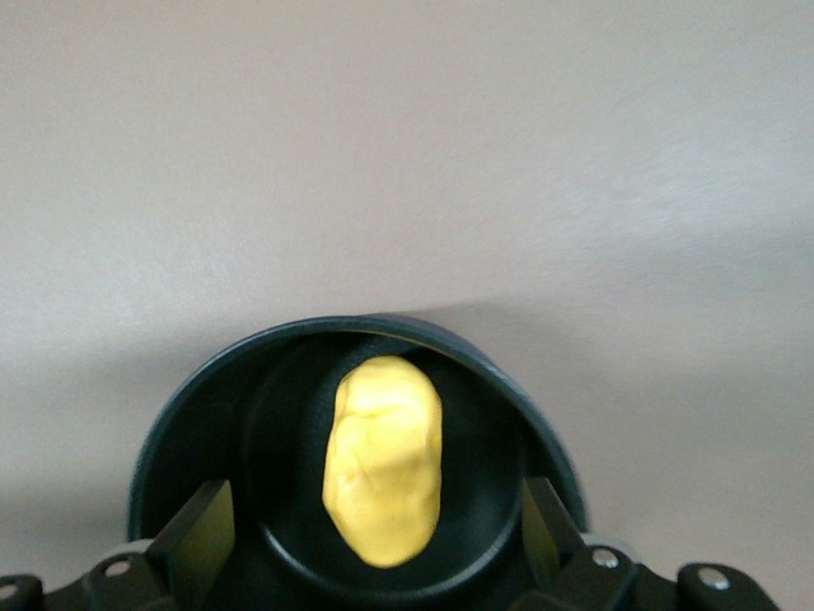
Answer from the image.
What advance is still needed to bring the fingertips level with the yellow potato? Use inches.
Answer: approximately 1.6 inches
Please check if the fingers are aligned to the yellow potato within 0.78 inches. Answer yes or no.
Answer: yes
